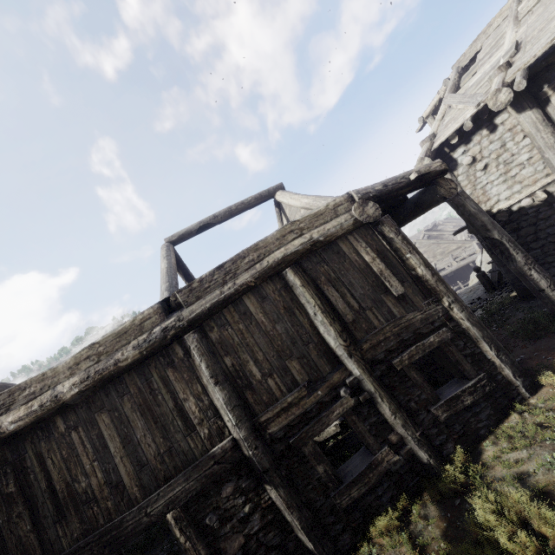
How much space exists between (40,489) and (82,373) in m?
1.94

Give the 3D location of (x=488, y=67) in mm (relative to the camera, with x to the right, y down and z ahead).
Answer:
(6783, -6755, 8914)

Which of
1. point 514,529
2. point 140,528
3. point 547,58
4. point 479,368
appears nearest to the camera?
point 514,529

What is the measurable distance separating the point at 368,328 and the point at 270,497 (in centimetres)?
355

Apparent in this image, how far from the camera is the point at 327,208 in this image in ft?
20.1

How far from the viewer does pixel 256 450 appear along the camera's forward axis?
4.91 m

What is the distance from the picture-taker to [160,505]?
473cm

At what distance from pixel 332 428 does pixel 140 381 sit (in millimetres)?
5775

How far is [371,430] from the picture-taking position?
5.23 metres

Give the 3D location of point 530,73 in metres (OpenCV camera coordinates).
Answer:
(6.53, -5.28, 7.17)

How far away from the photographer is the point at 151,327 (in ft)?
17.8

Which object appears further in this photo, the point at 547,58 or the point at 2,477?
the point at 547,58

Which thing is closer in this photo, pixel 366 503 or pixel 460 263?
pixel 366 503

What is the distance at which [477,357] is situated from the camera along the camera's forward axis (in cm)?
566

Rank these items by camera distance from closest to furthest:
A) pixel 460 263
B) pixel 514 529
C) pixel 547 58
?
1. pixel 514 529
2. pixel 547 58
3. pixel 460 263

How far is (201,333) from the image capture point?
17.9 feet

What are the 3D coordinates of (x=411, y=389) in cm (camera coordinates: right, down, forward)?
(264, 221, 547)

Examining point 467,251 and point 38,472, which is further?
point 467,251

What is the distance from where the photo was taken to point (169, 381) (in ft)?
17.2

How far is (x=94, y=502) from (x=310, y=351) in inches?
178

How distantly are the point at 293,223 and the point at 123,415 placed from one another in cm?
498

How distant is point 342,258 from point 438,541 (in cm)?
476

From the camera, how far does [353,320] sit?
569cm
